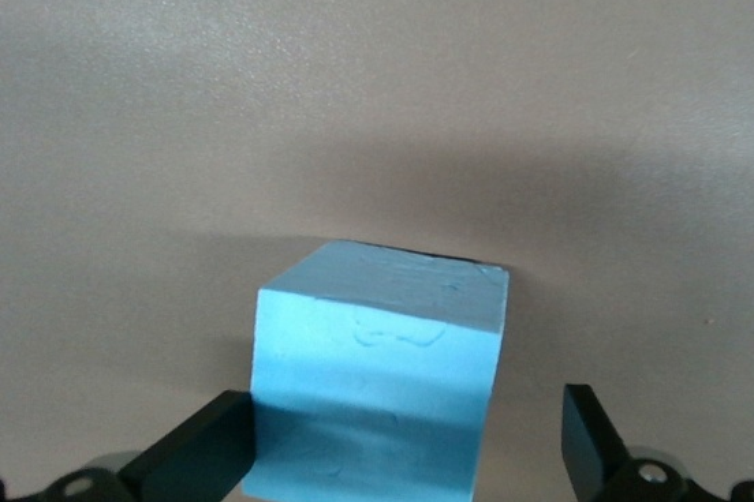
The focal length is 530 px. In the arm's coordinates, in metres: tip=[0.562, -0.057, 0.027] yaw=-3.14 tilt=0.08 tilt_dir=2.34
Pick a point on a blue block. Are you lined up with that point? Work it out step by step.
Blue block: pixel (376, 389)
Going straight down, the gripper lands at: (408, 415)
Gap right in the picture: about -0.007 m
Gap up in the picture: about 0.022 m
Picture right, in the arm's axes = (cos(yaw), sin(yaw)) = (cos(-3.14), sin(-3.14)) = (-1.000, -0.002)
Picture up, in the arm's axes = (-sin(yaw), cos(yaw)) = (0.002, -1.000)
Move = gap right * picture right + gap up * picture up = -0.007 * (-1.000, -0.002) + 0.022 * (0.002, -1.000) = (0.007, -0.022) m
Target = tip + move = (0.562, -0.057) + (0.007, -0.022) = (0.569, -0.079) m
Distance to move = sqrt(0.007^2 + (-0.022)^2) = 0.023 m
Lined up (within 0.02 m)? 0.023 >= 0.02, so no
